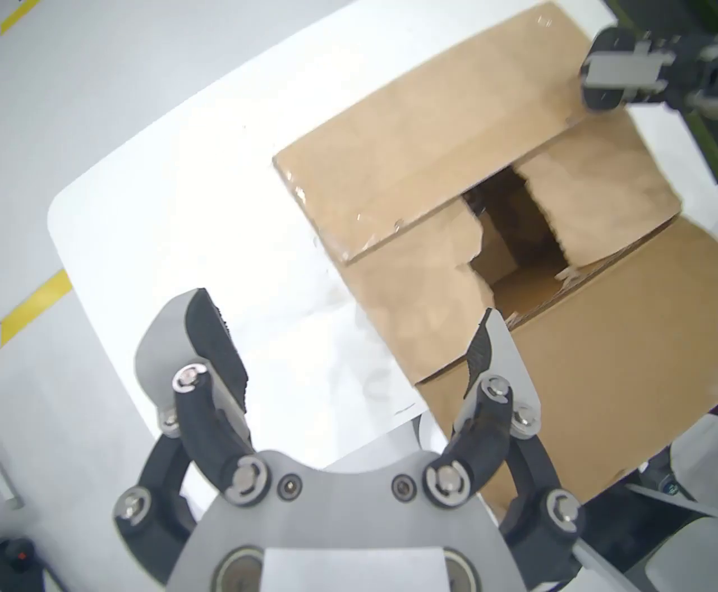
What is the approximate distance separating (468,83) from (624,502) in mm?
969

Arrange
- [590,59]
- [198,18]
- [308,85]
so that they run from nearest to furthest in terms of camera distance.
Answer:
1. [590,59]
2. [308,85]
3. [198,18]

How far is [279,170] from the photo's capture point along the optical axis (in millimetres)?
234

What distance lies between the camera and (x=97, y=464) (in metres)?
1.02

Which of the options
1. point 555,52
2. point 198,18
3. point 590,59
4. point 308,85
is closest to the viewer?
point 590,59

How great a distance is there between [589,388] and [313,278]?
0.33 metres

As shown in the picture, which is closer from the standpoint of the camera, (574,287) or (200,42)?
(574,287)

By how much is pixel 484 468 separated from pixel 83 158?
1.59 metres

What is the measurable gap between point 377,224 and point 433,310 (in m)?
0.09

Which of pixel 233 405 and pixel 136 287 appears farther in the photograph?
pixel 136 287

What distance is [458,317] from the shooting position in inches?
8.82

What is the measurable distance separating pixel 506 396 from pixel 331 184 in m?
0.20

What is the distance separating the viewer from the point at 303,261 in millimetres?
394

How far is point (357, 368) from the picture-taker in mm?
394

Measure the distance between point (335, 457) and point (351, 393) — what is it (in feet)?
0.34

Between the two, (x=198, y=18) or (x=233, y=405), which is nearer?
(x=233, y=405)

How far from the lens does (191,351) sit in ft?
0.27

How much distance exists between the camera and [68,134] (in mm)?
1013

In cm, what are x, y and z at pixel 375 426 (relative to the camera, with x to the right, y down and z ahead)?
(3.9, 19.0, 39.4)

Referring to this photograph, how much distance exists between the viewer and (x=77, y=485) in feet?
3.37

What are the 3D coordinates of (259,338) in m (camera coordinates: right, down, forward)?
(-0.133, 0.059, 0.396)

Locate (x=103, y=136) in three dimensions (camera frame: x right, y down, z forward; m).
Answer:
(-1.002, -0.658, 1.007)

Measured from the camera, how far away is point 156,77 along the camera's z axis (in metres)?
1.00
